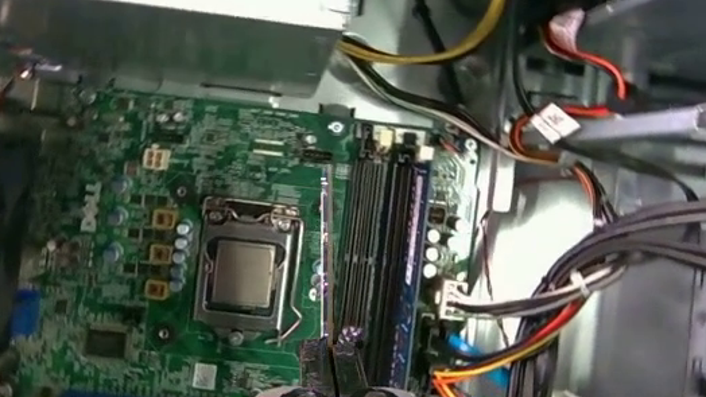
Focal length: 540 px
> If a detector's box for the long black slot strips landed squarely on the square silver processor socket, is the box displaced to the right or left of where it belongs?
left
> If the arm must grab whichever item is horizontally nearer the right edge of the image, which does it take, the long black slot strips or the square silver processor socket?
the long black slot strips
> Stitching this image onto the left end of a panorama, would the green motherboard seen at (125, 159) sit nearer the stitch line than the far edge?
no
